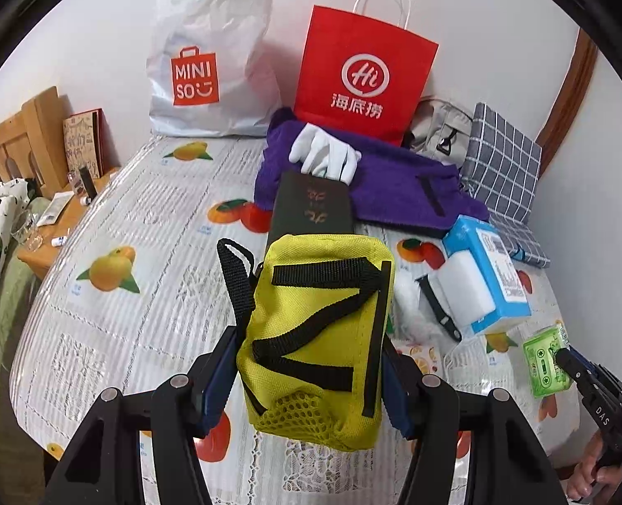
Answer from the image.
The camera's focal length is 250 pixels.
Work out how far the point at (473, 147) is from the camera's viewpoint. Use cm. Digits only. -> 39.1
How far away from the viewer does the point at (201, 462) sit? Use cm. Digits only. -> 13.3
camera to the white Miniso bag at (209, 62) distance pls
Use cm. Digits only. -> 27.3
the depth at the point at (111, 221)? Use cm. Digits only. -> 25.4
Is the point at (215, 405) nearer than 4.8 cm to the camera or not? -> No.
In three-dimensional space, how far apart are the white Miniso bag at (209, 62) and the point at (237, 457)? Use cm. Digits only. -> 46.6
